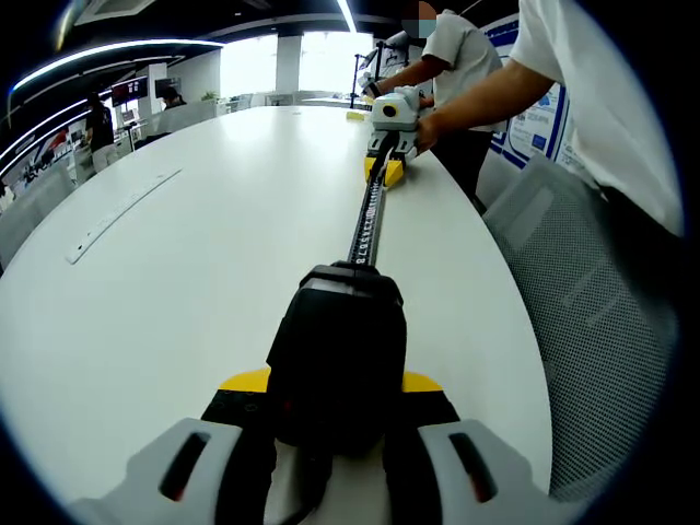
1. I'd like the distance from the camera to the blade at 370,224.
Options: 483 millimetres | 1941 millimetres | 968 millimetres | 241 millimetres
241 millimetres
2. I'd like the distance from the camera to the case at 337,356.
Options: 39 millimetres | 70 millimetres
70 millimetres
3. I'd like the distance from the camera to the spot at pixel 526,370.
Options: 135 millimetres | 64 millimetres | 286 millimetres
135 millimetres
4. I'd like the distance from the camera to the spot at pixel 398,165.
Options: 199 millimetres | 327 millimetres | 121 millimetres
327 millimetres
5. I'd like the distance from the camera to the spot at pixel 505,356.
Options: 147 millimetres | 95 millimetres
147 millimetres
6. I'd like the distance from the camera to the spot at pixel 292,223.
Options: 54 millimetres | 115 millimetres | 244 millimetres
244 millimetres
